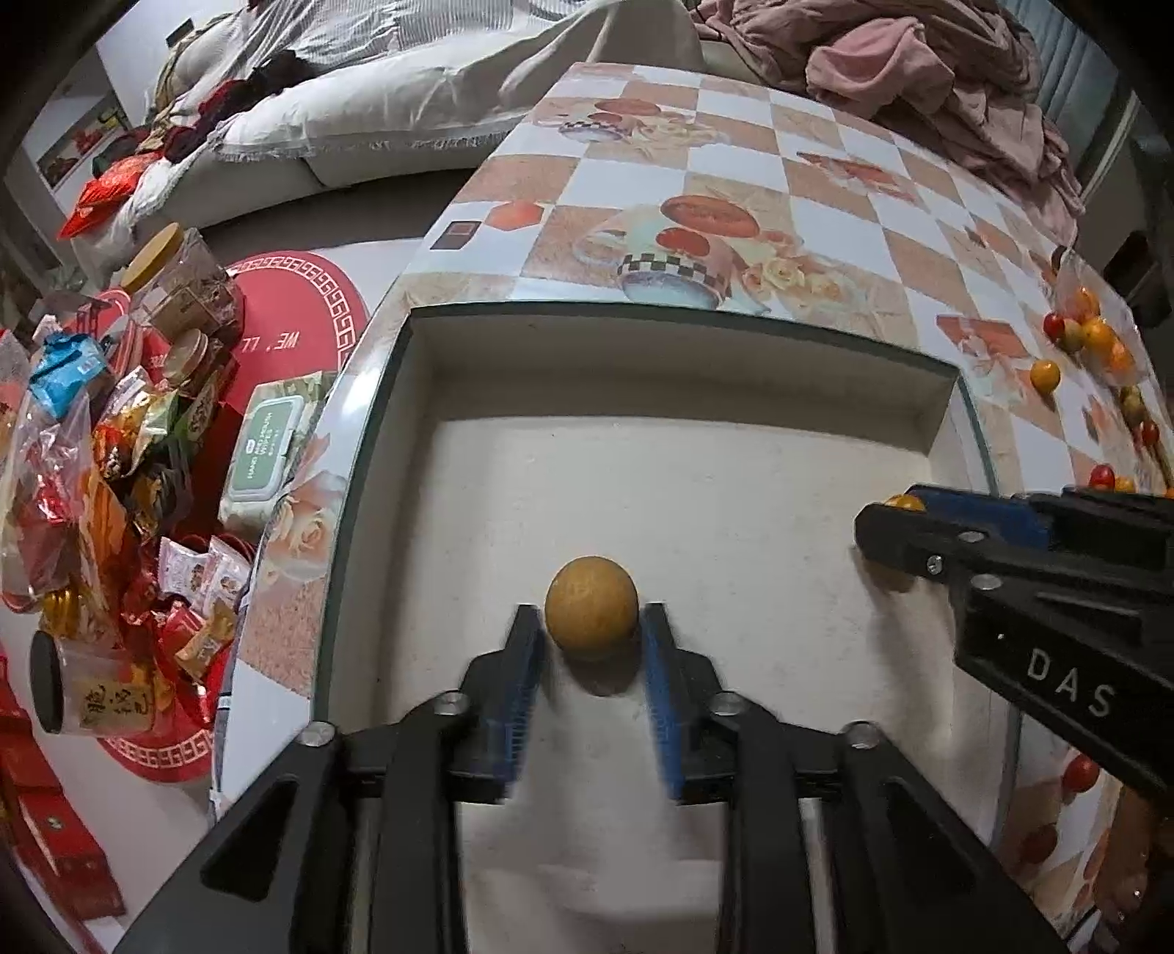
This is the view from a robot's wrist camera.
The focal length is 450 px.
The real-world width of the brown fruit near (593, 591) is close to 2.4 cm.
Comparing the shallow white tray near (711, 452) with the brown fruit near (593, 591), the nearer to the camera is the brown fruit.
